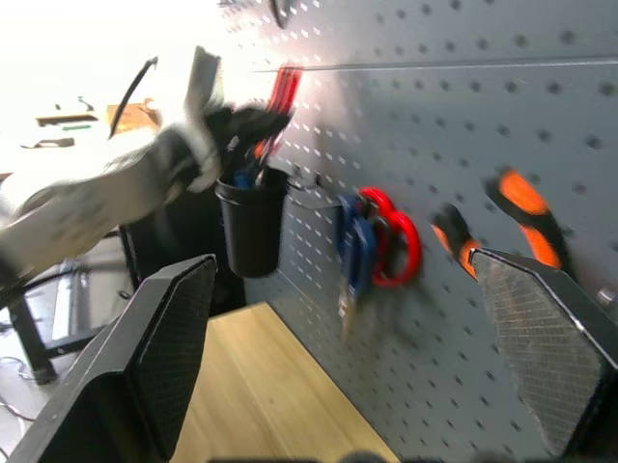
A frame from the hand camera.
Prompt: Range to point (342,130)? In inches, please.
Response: 14.4 inches

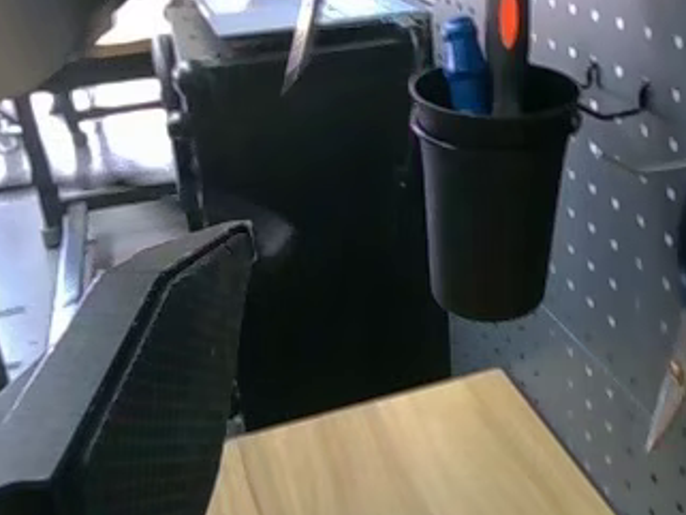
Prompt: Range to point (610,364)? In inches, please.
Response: 18.7 inches

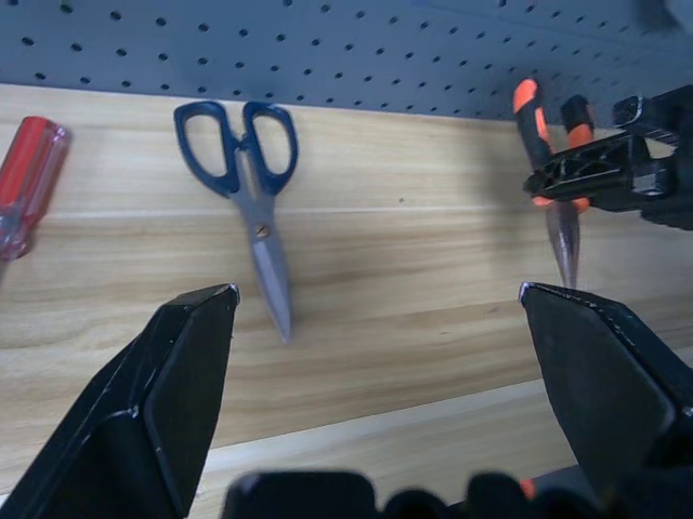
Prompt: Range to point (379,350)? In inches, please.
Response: 10.2 inches

